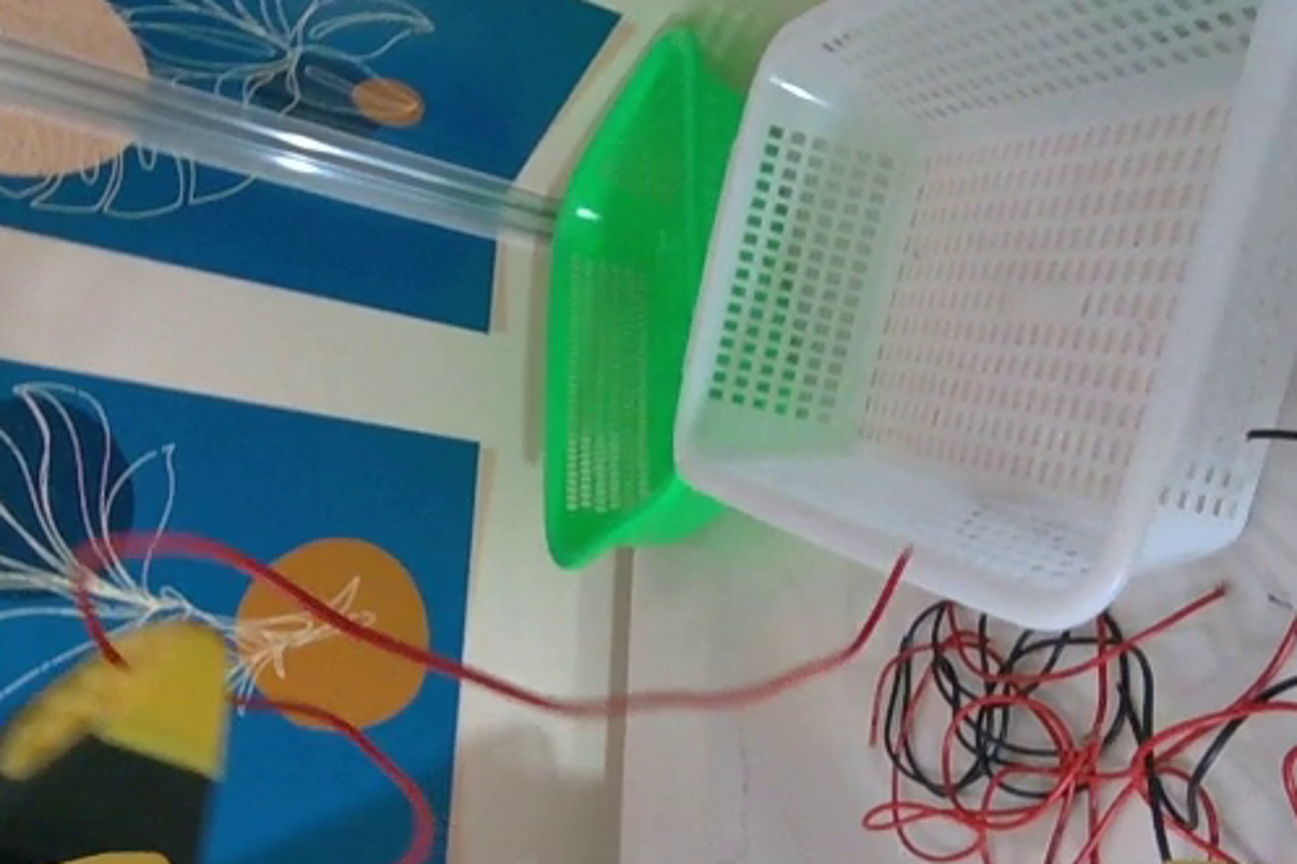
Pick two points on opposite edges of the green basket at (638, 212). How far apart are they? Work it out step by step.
Real size ≈ 38.2 cm
Edge pixels: (628, 545), (654, 41)
Size in pixels = √((654 − 628)² + (545 − 41)²) = 505 px
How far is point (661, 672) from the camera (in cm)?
83.2
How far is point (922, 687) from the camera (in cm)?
54.4
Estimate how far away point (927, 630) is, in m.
0.548
